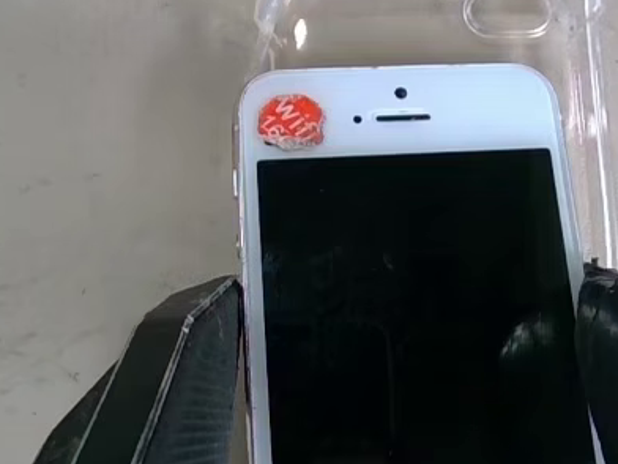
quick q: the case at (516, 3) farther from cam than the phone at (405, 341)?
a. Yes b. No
a. Yes
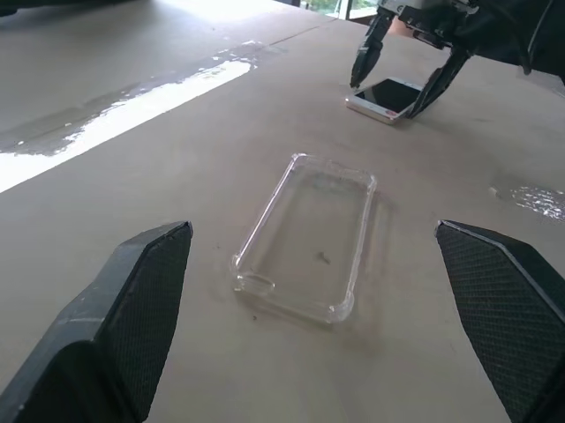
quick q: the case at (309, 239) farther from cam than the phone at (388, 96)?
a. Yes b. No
b. No
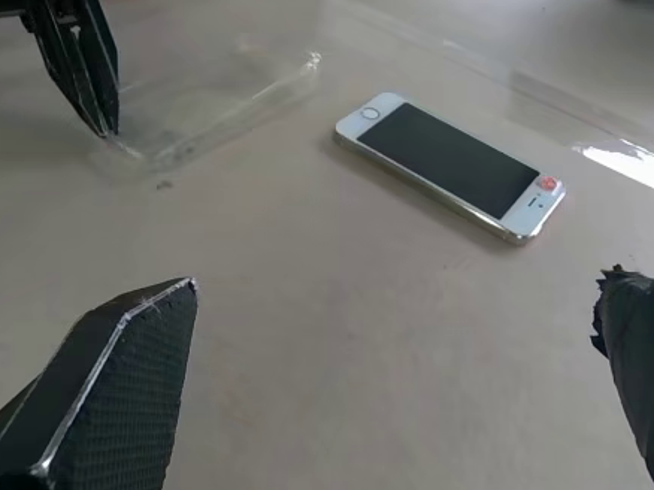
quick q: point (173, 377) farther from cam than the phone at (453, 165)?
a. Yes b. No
b. No
